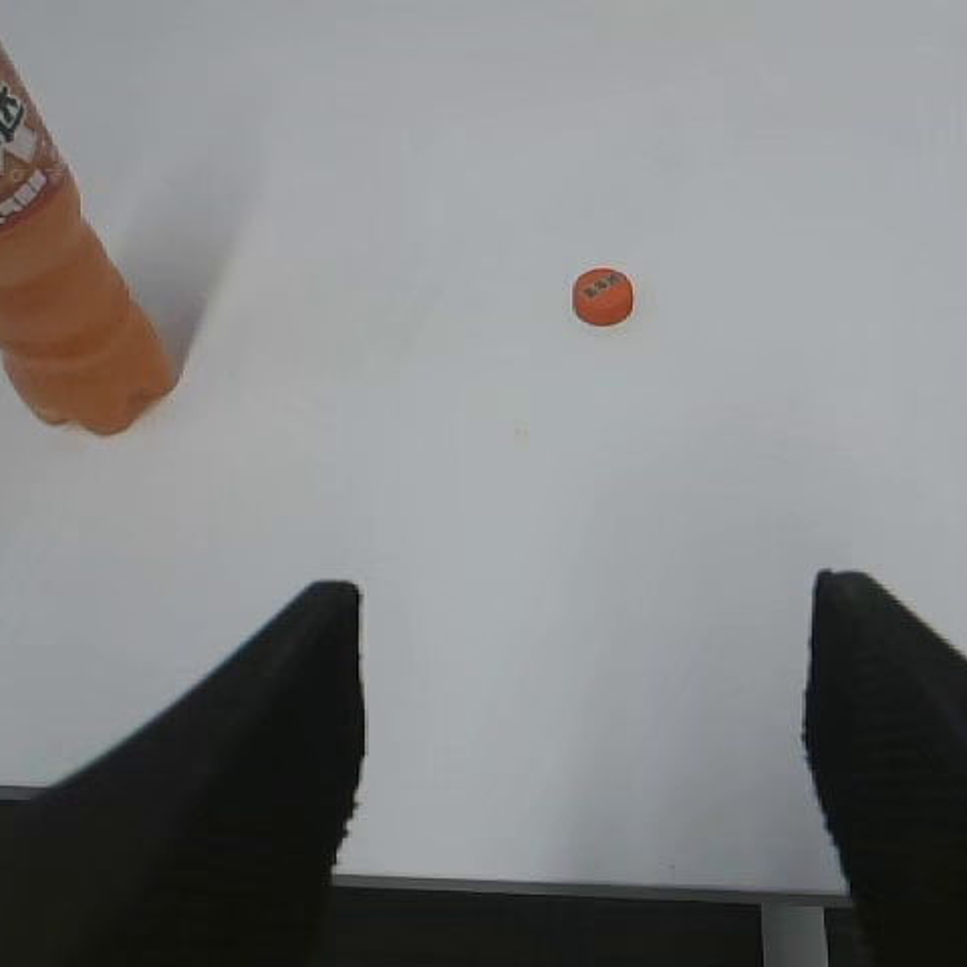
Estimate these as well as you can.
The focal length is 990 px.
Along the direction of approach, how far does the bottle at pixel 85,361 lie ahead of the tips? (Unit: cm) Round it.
28
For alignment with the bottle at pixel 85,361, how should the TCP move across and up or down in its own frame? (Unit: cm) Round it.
left by 19; down by 6
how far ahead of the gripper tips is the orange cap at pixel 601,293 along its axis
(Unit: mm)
348
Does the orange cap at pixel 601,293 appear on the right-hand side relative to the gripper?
yes
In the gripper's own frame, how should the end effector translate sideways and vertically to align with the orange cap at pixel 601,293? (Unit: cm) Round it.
right by 1; down by 5
